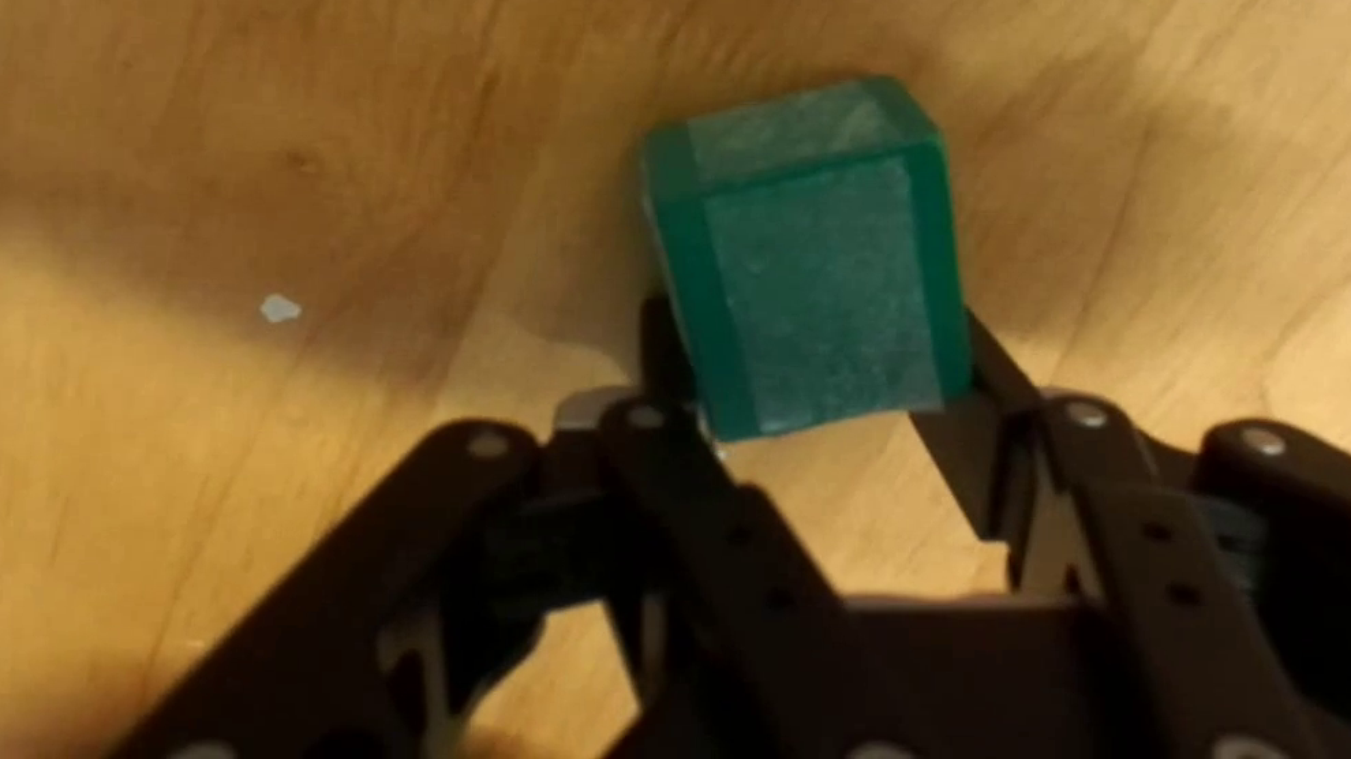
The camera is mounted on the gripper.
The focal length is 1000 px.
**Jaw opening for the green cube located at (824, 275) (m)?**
0.038 metres.

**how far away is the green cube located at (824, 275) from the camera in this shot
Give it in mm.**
132 millimetres.

